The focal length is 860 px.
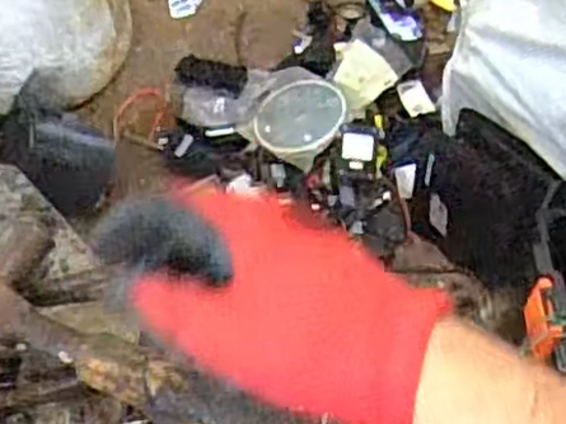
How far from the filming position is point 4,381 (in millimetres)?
546

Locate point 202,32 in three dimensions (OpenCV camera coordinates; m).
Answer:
(-0.109, -0.245, 1.175)

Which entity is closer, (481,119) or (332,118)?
(481,119)

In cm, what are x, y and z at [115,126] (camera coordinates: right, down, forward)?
(-22.1, -11.3, 113.8)

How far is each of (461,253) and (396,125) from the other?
18.7 cm

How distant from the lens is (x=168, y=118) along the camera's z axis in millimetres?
1114

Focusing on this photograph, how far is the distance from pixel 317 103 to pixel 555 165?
13.43 inches

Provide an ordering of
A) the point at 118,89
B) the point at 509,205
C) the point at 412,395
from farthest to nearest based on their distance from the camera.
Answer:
1. the point at 118,89
2. the point at 509,205
3. the point at 412,395

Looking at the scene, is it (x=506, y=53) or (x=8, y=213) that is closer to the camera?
(x=8, y=213)

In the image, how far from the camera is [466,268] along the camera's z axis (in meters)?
0.933

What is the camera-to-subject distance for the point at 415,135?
3.297 ft

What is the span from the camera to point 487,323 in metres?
0.916

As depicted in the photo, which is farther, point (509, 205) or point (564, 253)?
point (509, 205)

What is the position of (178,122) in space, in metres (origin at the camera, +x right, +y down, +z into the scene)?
(-0.129, -0.111, 1.066)

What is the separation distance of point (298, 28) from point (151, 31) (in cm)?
20.0

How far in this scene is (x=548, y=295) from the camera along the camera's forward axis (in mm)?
707

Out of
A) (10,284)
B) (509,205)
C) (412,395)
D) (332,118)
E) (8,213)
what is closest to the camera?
(412,395)

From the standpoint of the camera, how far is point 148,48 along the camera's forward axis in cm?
116.4

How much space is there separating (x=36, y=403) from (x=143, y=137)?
624 millimetres

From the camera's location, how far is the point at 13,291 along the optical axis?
555 millimetres

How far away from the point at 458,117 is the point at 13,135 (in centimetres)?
52.6

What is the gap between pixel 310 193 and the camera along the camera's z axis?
102.3cm

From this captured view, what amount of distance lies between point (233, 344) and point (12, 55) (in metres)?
0.775
